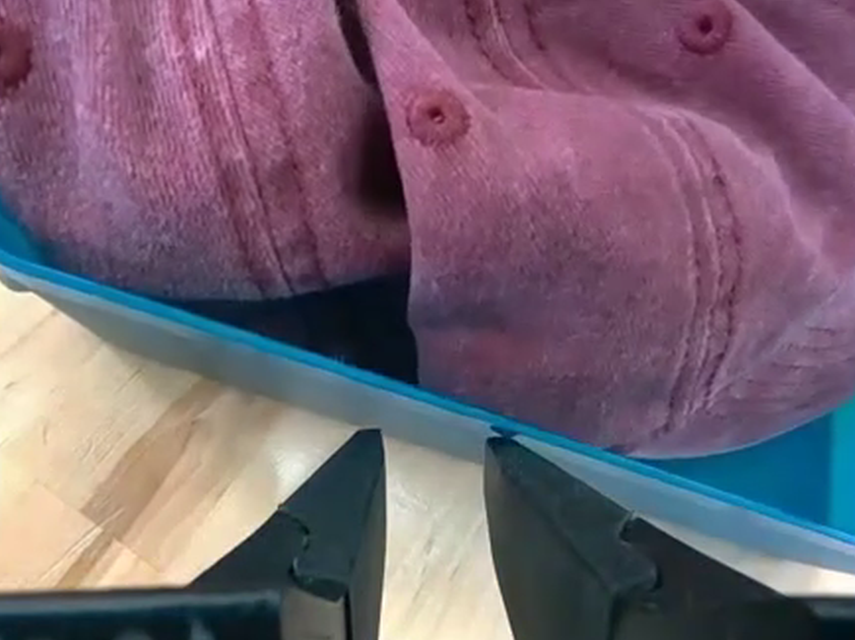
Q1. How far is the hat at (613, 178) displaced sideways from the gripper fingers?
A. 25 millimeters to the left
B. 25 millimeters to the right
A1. B

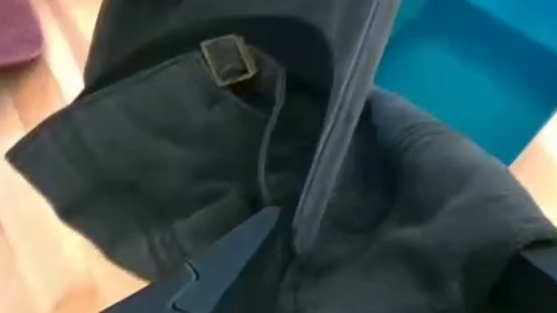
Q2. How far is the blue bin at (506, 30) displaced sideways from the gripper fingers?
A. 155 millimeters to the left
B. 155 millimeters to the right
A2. B

